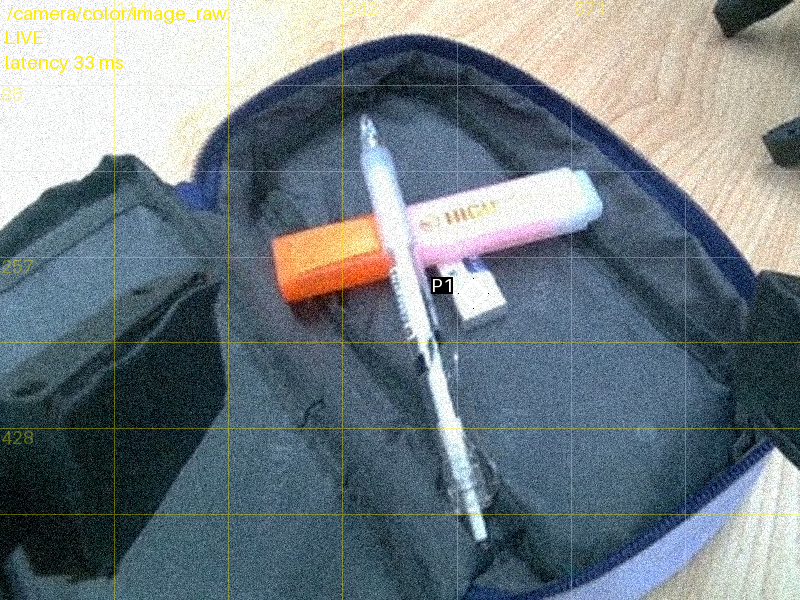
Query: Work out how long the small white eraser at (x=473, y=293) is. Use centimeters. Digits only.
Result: 2.4
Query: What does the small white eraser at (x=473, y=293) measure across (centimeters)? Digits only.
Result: 1.7
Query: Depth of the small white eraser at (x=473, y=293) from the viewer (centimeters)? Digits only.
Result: 19.8
